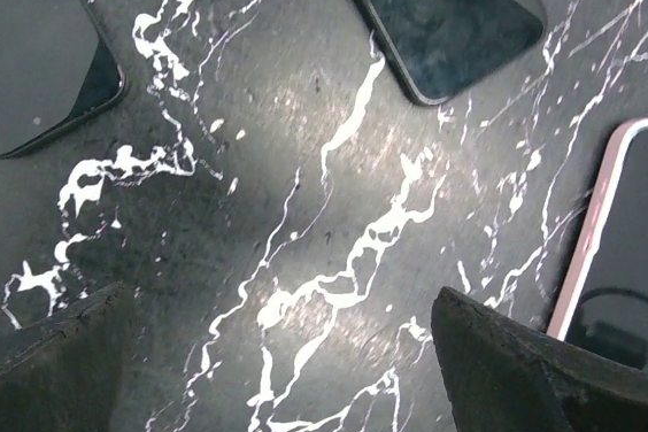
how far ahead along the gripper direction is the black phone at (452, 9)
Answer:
About 14 cm.
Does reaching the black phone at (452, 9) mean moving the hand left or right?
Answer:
Right.
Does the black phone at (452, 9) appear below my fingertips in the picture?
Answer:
No.
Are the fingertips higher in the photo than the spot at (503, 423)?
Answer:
Yes.
